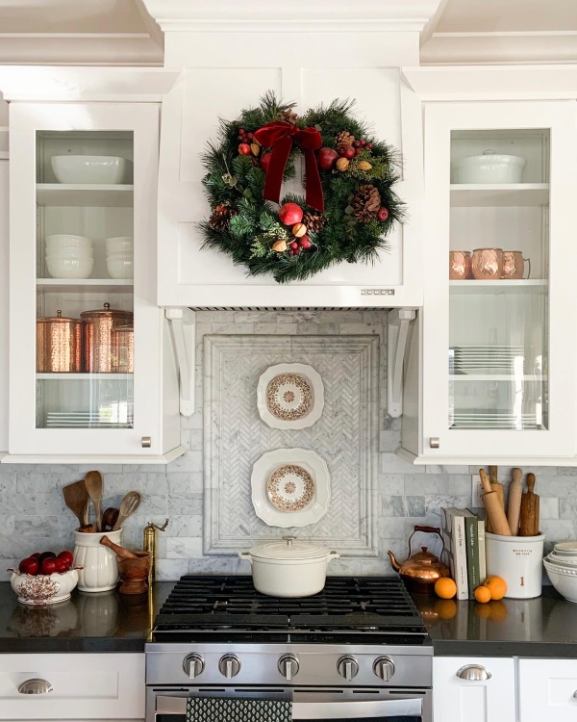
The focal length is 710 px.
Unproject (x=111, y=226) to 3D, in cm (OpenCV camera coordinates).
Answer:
(-52, -39, 208)

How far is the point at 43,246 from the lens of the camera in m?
2.08

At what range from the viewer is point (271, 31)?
80.6 inches

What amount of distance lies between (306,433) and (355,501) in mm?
283

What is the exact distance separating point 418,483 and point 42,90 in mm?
1700

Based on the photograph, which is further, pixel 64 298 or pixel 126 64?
pixel 126 64

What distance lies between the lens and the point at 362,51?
204cm

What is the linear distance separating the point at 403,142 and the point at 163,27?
77 cm

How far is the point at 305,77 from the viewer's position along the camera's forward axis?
6.68 feet

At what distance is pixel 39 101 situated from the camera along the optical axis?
2055 mm

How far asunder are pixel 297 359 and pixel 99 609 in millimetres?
1004

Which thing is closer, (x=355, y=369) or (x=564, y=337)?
(x=564, y=337)

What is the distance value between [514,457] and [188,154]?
1.27 metres

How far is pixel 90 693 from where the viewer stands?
1.86m

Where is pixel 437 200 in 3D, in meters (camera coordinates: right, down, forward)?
(0.42, -0.46, 2.03)

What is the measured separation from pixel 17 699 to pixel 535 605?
58.8 inches

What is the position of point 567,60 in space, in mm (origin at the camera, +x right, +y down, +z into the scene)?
(948, -1019, 2424)

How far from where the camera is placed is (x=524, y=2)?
2191 millimetres

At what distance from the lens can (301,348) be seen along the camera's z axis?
2.44 metres

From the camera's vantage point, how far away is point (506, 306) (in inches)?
81.4
